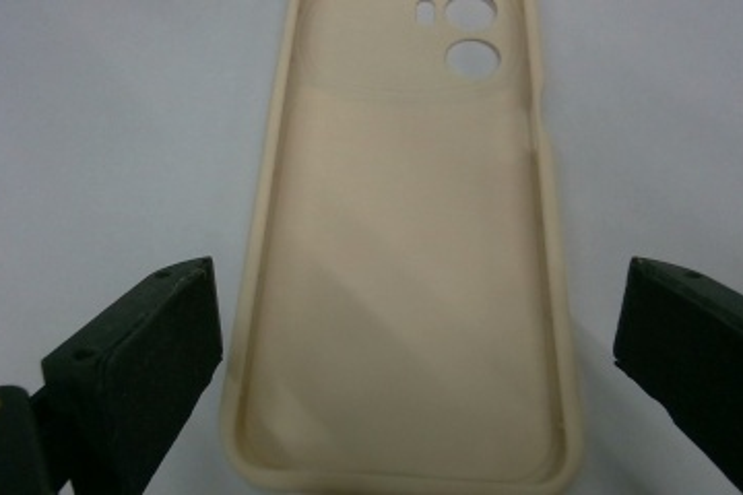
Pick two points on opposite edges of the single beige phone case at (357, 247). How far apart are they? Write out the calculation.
Actual span ≈ 8.4 cm
Edges: (248, 247), (560, 247)
Span in the image = 560 − 248 = 312 px
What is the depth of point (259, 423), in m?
0.096
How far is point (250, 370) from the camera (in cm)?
9.9
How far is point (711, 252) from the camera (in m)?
0.124
